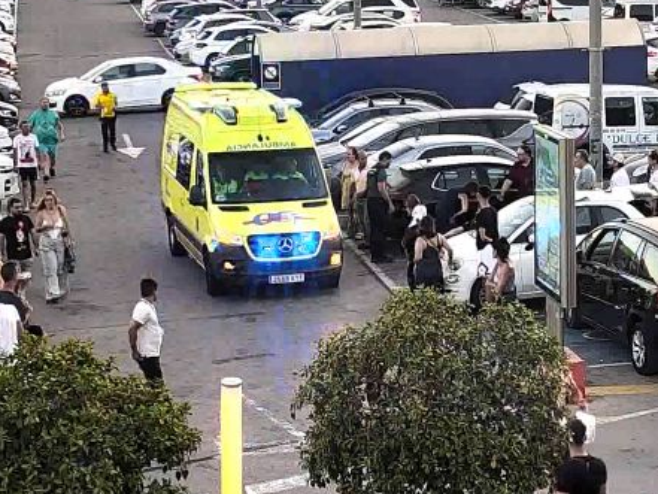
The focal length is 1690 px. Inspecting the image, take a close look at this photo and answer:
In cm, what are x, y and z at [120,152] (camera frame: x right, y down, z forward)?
(-422, -190, 3416)

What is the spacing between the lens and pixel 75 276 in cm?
2414

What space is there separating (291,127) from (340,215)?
4.43 meters

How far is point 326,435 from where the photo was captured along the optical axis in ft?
35.3

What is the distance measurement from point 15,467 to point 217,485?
6.01 m

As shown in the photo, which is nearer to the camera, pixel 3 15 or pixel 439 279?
pixel 439 279

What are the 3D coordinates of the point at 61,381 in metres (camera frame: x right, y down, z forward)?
(-1.51, 0.76, 9.55)

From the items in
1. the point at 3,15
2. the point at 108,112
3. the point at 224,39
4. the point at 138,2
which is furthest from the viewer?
the point at 138,2

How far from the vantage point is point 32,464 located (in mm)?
9308

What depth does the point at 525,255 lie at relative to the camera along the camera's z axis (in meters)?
21.0

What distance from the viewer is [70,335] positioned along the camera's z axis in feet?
69.3

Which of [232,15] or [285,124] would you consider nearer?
[285,124]

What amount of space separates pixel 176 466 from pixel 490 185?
612 inches

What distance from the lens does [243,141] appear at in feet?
75.4

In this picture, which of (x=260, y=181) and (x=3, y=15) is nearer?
(x=260, y=181)

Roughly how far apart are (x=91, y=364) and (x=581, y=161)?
15576 mm

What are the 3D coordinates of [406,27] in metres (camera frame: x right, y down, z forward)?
(1.59, -4.49, 34.54)

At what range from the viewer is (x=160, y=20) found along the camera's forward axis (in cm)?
5578

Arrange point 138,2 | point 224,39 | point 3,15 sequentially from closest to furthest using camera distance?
point 224,39 → point 3,15 → point 138,2

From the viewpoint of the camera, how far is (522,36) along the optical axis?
34503mm

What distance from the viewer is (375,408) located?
10661 mm

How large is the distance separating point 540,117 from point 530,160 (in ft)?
20.6

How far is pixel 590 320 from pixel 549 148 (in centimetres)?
478
